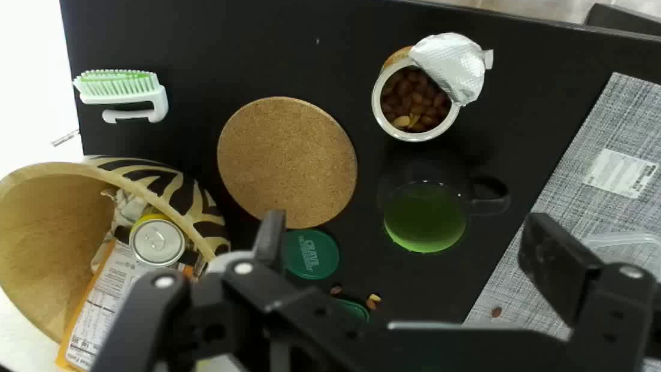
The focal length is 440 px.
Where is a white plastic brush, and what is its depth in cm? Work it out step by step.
Pixel: (108, 87)
Endpoints: (79, 96), (166, 96)
Size in pixels = 166 − 79 = 87 px
Real size ≈ 10.4 cm
Depth = focal length × real size / size in pixels = 440 × 10.4 / 87 = 52.6 cm
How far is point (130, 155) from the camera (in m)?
0.598
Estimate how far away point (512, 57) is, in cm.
44.6
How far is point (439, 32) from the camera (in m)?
0.448
